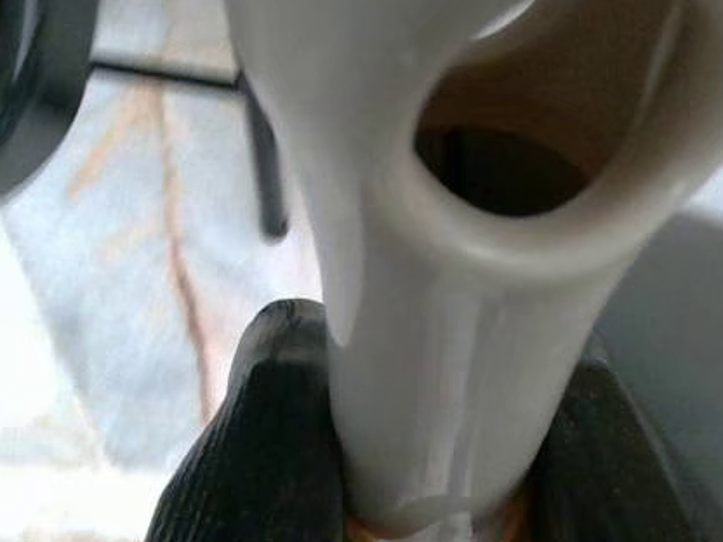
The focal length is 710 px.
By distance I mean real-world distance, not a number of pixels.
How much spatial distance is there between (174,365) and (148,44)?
0.946 feet

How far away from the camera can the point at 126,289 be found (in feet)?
2.157

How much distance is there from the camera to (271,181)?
0.628 metres

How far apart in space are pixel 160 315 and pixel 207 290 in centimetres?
5.1

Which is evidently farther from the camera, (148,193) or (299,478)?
(148,193)

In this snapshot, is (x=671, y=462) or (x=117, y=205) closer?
(x=671, y=462)

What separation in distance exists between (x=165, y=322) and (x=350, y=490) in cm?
61.4

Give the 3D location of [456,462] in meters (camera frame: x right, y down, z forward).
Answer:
(0.008, 0.017, 0.063)

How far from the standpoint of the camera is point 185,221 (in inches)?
25.38

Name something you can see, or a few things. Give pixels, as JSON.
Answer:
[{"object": "white plastic handle", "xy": [494, 132]}]

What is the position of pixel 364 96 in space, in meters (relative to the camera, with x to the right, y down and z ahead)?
(0.000, -0.015, 0.063)

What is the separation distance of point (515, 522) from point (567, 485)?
0.012m

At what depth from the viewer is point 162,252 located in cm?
65.0

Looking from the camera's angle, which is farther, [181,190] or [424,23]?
[181,190]

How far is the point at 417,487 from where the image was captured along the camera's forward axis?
0.066m

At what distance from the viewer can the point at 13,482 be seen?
69.3 centimetres

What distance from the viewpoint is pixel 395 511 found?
0.069 m

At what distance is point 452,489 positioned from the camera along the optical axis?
0.215 ft
